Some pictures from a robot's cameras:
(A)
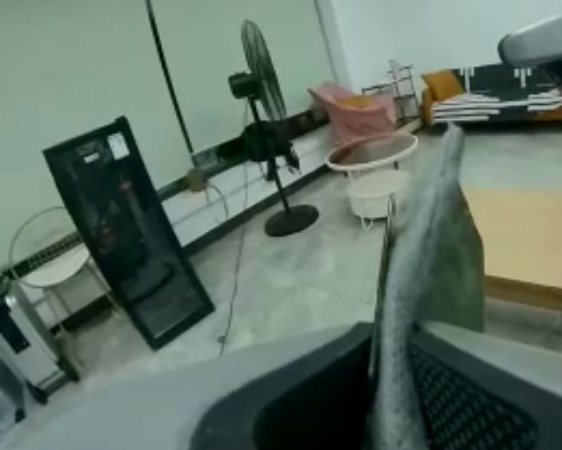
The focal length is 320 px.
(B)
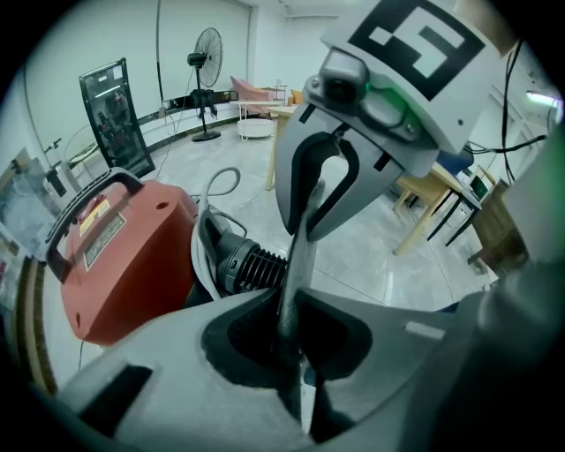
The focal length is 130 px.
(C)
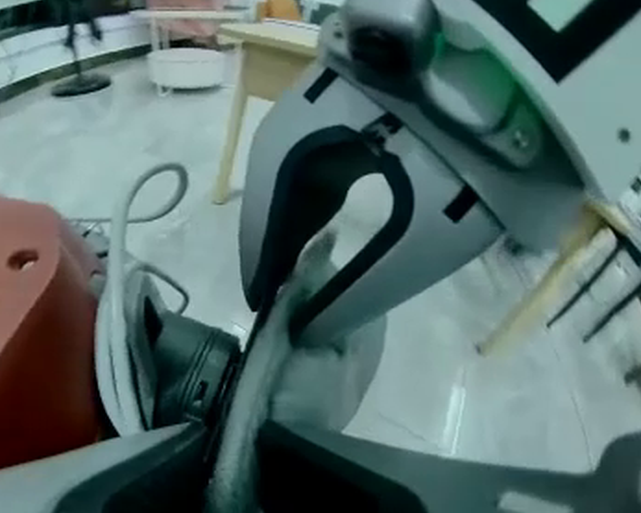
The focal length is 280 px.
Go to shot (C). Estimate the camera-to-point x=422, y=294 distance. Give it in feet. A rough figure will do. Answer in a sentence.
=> The depth of point x=422, y=294 is 3 ft.
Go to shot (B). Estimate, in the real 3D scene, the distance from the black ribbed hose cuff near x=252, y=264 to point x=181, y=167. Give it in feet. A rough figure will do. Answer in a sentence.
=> A straight line from the black ribbed hose cuff near x=252, y=264 to point x=181, y=167 would be 4 ft long.
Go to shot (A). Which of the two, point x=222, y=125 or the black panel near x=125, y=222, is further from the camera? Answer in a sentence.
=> When point x=222, y=125 and the black panel near x=125, y=222 are compared by camera distance, the farther is point x=222, y=125.
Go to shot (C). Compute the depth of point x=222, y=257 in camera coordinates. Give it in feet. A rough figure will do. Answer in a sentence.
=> Point x=222, y=257 has a depth from the camera of 2 ft.
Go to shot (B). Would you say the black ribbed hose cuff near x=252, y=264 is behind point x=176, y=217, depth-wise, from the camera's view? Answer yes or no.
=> yes
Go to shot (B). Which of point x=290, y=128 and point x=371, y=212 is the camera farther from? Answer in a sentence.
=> Measured from the camera, the farther of point x=290, y=128 and point x=371, y=212 is point x=371, y=212.
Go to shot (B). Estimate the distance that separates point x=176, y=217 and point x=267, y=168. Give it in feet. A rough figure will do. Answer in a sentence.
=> Point x=176, y=217 and point x=267, y=168 sit about 3 ft from each other.
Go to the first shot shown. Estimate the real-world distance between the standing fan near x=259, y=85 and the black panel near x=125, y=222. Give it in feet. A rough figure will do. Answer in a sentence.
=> Between the standing fan near x=259, y=85 and the black panel near x=125, y=222, the distance is 4 ft.
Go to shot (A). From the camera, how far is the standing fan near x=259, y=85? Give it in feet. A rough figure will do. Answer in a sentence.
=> The standing fan near x=259, y=85 is at a depth of 7 ft.
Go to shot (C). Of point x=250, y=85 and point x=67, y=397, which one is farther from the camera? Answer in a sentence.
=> Of point x=67, y=397 and point x=250, y=85, the more remote from the camera is point x=250, y=85.
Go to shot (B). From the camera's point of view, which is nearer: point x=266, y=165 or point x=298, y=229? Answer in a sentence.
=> Of point x=266, y=165 and point x=298, y=229, the one in front from the camera's view is point x=298, y=229.
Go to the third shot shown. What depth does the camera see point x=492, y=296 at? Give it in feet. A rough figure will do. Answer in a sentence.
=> The estimated depth of point x=492, y=296 from the camera is 3 ft.
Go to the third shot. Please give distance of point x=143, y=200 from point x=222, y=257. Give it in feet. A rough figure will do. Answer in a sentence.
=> Measured point to point, point x=143, y=200 and point x=222, y=257 are 1 ft apart.
